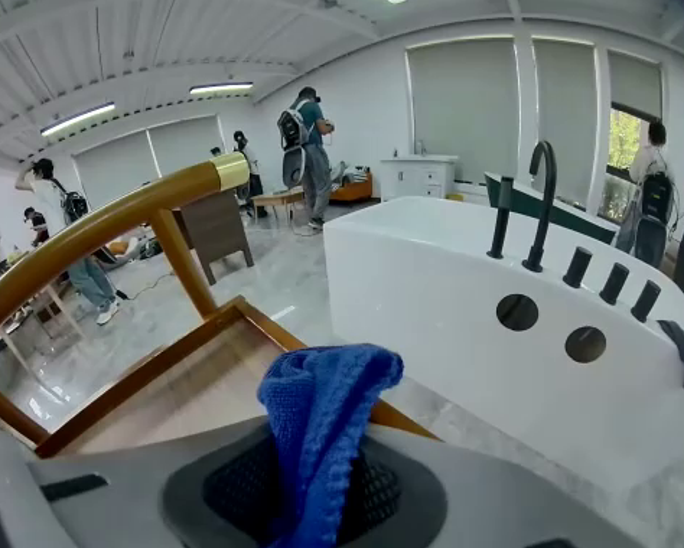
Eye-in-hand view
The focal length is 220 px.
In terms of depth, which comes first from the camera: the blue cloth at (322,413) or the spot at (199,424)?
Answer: The blue cloth at (322,413) and the spot at (199,424) differ in depth, and the closer of them is the blue cloth at (322,413).
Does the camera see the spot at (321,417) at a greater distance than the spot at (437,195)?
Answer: No.
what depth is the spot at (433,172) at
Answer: Relative to the camera, the spot at (433,172) sits at a depth of 9.3 feet.
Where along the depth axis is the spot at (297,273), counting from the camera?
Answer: Along the camera's viewing axis, the spot at (297,273) is 5.9 feet out.
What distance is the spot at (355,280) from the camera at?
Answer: From the lens, the spot at (355,280) is about 2.8 feet away.
